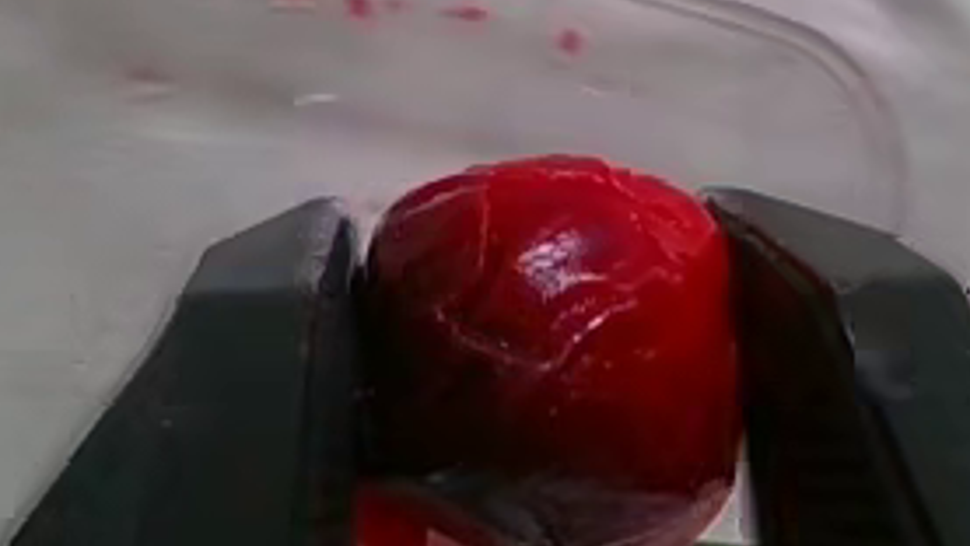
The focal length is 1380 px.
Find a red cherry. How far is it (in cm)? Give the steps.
Position in the image: (551, 320)
Opposite edges: (374, 374), (734, 365)
Apparent size = √((734 - 374)² + (374 - 365)²) = 360 px
Physical size ≈ 2.3 cm
Distance from the camera = focal length · physical size / apparent size = 1380 · 2.3 / 360 = 8.8 cm
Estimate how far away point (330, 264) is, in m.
0.090
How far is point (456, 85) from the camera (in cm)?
12.4
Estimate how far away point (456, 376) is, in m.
0.086
